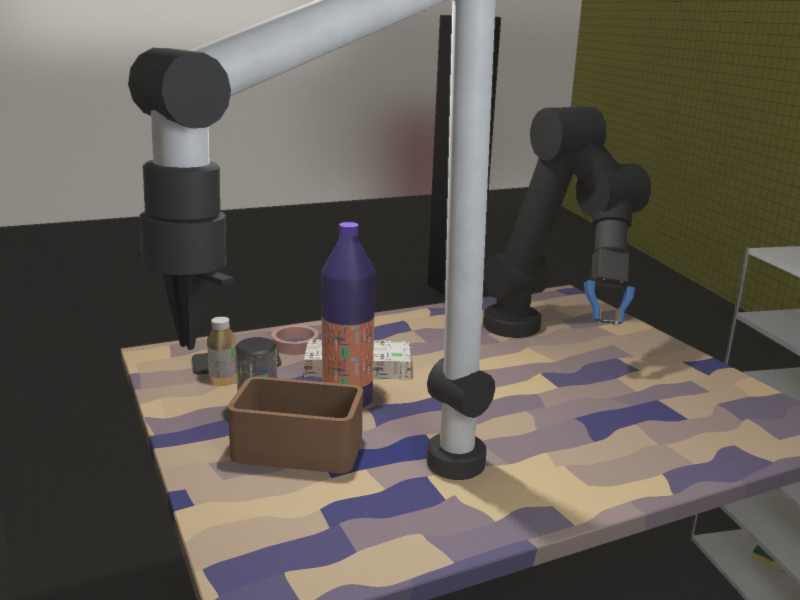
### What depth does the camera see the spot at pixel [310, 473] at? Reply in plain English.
1.12 m or so.

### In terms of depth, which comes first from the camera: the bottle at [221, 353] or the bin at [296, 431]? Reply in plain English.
Pretty sure it's the bin.

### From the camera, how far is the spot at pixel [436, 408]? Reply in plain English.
Estimated at 1.32 m.

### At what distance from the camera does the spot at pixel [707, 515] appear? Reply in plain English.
Maybe 2.38 m.

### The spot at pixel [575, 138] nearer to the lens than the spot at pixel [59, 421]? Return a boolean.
true

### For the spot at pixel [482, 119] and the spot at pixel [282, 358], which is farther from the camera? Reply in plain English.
The spot at pixel [282, 358] is the farther one.

